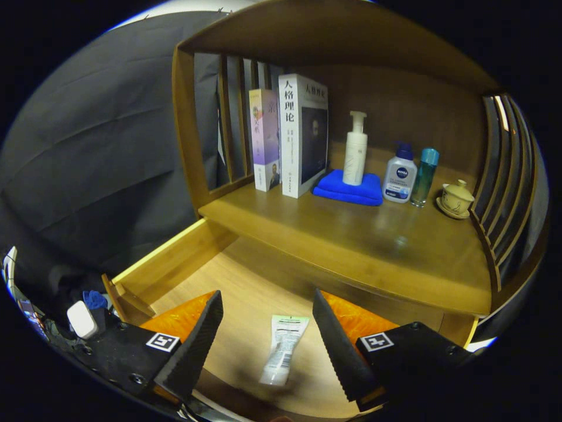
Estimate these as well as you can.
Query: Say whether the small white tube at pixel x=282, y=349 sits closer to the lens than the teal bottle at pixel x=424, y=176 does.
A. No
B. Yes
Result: B
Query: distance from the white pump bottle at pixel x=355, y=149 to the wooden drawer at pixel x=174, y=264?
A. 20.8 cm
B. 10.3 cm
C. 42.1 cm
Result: C
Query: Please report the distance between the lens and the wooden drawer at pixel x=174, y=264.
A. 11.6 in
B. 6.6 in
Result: A
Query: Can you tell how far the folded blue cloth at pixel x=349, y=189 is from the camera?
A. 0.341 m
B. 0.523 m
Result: A
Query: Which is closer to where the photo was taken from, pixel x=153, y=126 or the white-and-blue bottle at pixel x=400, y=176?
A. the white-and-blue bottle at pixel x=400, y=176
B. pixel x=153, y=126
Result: A
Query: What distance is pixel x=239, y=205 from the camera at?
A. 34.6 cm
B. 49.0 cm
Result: A
